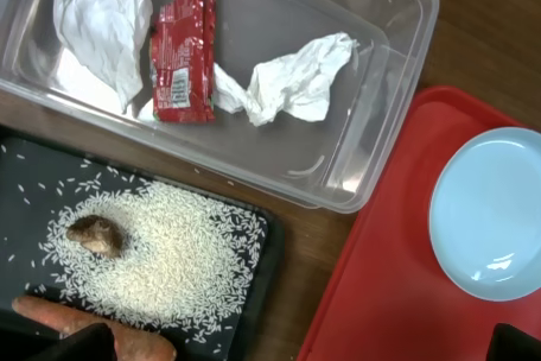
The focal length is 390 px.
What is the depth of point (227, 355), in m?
0.378
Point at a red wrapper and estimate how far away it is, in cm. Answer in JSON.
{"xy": [182, 57], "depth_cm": 32.6}
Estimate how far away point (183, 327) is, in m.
0.367
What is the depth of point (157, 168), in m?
0.353
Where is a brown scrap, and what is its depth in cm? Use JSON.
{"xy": [96, 234], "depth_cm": 31.9}
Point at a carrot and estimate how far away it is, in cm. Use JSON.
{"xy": [151, 352], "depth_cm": 33.3}
